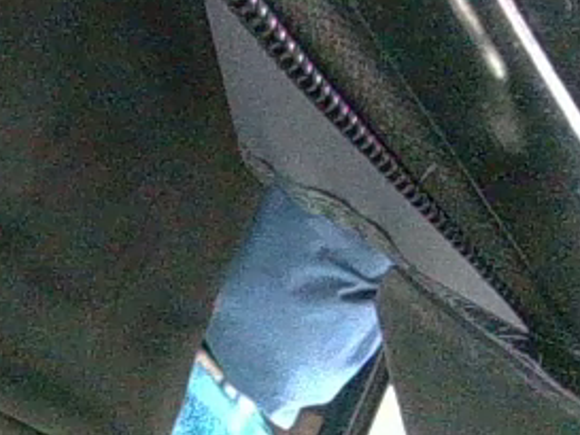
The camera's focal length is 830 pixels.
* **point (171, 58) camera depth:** 0.361m
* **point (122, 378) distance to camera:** 0.302m
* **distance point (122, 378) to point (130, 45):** 0.140m
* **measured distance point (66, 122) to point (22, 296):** 0.075m
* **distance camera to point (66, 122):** 0.318m
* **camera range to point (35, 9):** 0.315m
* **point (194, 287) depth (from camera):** 0.352m
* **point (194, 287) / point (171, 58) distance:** 0.101m
